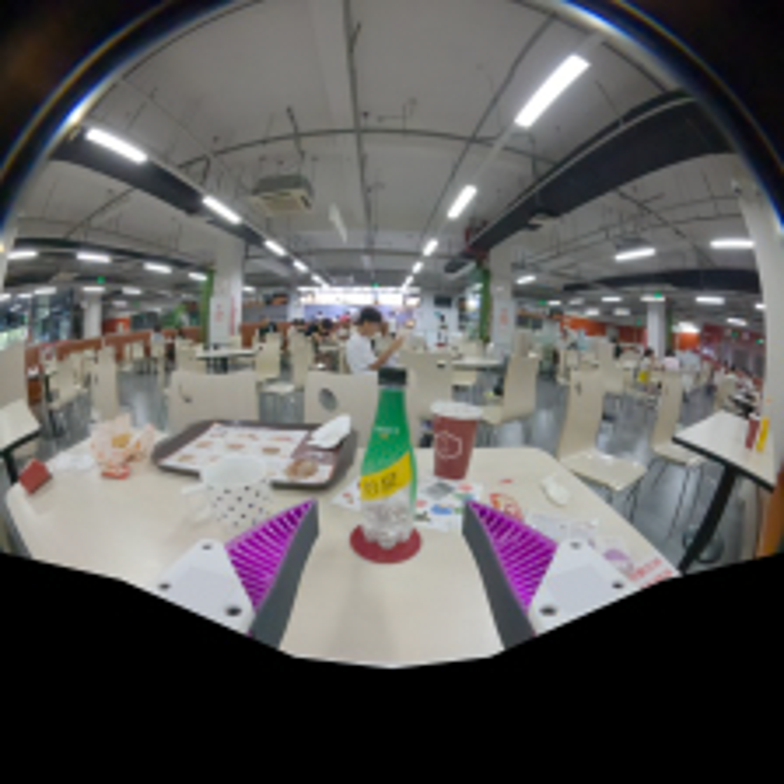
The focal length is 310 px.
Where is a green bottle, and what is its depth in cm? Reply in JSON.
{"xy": [386, 484], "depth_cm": 31.2}
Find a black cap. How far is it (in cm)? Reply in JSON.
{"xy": [386, 376], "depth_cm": 30.6}
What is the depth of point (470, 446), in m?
0.520
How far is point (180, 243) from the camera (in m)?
5.307
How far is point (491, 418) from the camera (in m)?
2.230
